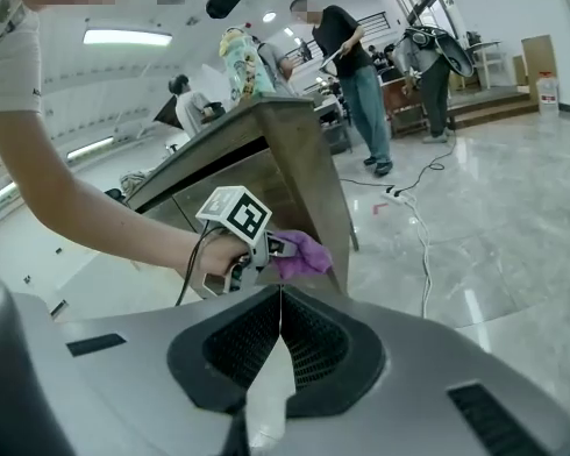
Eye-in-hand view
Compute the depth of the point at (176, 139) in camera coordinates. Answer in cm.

471.1 cm.

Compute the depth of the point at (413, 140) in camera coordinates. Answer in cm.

170.2 cm.

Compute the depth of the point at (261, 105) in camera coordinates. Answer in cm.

23.8 cm.

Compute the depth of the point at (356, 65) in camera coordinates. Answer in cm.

102.2 cm.

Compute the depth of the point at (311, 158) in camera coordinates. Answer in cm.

41.4 cm.

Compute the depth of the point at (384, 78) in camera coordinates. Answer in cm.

173.4 cm.

